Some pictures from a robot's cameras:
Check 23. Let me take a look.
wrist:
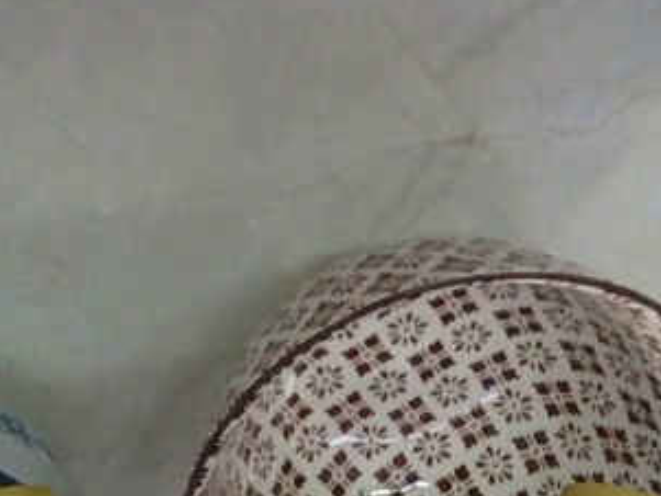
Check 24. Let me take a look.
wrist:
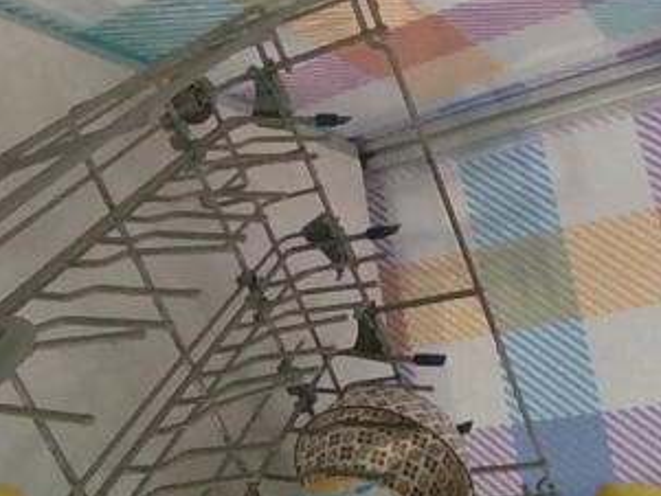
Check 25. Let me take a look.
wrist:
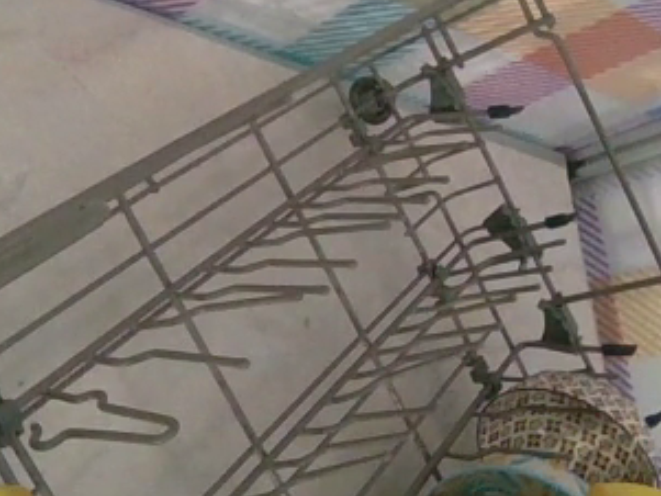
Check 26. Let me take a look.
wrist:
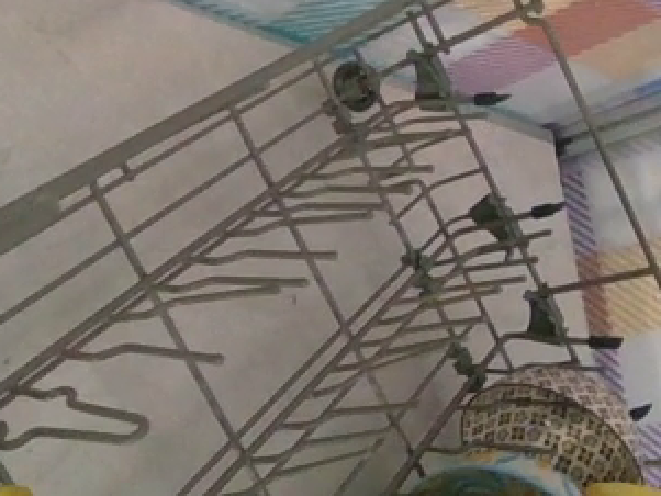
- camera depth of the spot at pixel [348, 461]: 547mm
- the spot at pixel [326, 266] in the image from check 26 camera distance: 573mm
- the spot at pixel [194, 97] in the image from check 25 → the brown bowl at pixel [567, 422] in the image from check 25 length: 303mm
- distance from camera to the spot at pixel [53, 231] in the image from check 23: 193mm
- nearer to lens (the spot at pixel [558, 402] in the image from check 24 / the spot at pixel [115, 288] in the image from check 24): The spot at pixel [115, 288] in the image from check 24
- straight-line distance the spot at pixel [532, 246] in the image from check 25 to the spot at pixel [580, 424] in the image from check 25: 134mm
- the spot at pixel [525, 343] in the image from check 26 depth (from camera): 699mm
